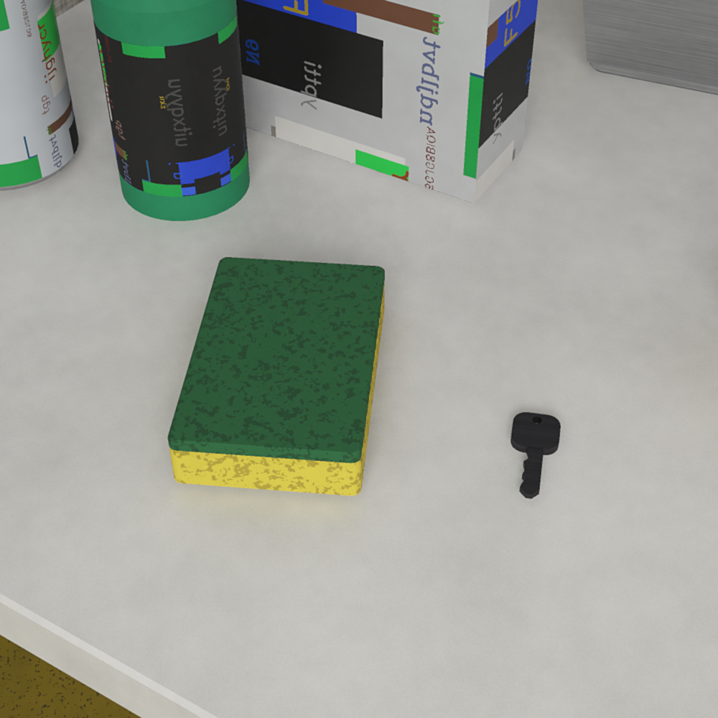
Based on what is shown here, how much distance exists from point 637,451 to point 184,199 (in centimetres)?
25.4

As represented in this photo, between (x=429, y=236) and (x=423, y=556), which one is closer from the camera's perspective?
(x=423, y=556)

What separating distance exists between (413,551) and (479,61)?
0.239 metres

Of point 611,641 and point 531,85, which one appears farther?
point 531,85

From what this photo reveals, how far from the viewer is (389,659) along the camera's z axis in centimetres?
42.1

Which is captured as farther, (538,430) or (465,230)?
(465,230)

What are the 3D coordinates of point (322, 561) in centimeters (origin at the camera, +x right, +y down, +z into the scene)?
(-1.4, 7.5, 45.2)

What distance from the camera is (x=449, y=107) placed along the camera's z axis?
0.588 meters

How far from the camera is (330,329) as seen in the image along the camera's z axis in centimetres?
50.8

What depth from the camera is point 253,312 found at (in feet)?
1.694

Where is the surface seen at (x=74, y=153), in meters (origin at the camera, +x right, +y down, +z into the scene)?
(-0.151, -0.109, 0.642)

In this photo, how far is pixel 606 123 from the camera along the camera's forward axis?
0.672 meters

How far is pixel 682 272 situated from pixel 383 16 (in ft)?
0.614

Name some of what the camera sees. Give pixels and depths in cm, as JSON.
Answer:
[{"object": "sponge", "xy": [281, 378], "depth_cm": 48.7}]

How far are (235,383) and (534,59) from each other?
34.1 cm

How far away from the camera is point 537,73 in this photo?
0.712 metres

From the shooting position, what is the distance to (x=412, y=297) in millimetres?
563

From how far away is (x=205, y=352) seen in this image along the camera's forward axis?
0.498 metres
